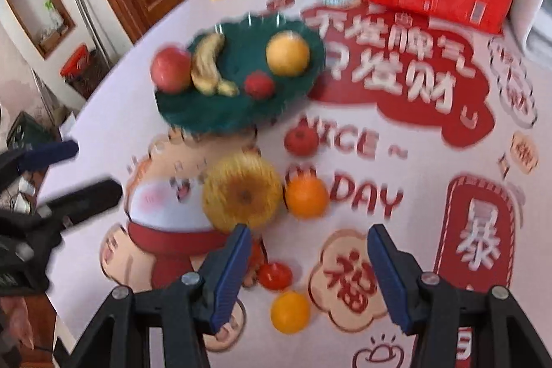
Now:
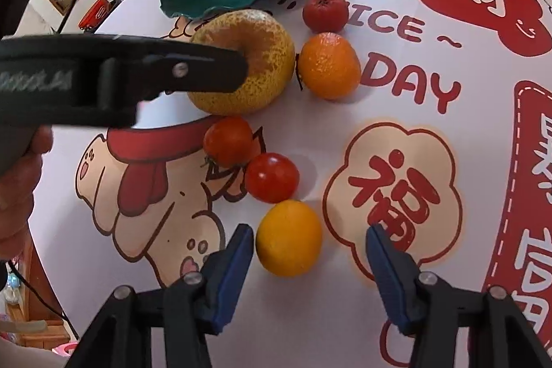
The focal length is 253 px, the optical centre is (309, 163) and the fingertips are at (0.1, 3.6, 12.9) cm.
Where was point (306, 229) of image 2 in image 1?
[300, 303]
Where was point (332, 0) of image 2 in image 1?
[306, 133]
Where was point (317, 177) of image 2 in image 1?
[303, 272]
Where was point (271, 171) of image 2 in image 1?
[276, 275]
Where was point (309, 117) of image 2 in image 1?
[295, 232]
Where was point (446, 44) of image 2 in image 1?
[395, 155]
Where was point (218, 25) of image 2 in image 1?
[228, 176]
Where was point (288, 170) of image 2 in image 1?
[284, 270]
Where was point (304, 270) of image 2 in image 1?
[301, 330]
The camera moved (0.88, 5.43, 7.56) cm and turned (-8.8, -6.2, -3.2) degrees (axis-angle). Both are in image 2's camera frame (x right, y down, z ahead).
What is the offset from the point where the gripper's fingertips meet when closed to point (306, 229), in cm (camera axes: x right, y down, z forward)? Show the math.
In image 1: (300, 303)
Lens distortion: too large to triangulate
Depth ≈ 11.3 cm
Right of the camera = (x - centre x) · depth / focal length = (306 - 309) · 11.3 / 253 = -0.1 cm
Down from the camera = (y - centre y) · depth / focal length = (229 - 163) · 11.3 / 253 = 2.9 cm
From the fingertips = (right, down, depth) - fingertips = (-0.1, 2.9, 11.3) - (0.1, 3.6, 12.9) = (-0.2, -0.7, -1.6) cm
Between the fingers? maybe
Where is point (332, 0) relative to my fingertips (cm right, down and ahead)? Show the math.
In image 1: (306, 133)
Lens distortion: too large to triangulate
Depth ≈ 15.7 cm
Right of the camera ≈ 1.7 cm
Down from the camera ≈ -11.9 cm
From the fingertips = (right, down, depth) - fingertips = (1.7, -11.9, 15.7) - (0.1, 3.6, 12.9) = (1.6, -15.5, 2.8) cm
Between the fingers? no
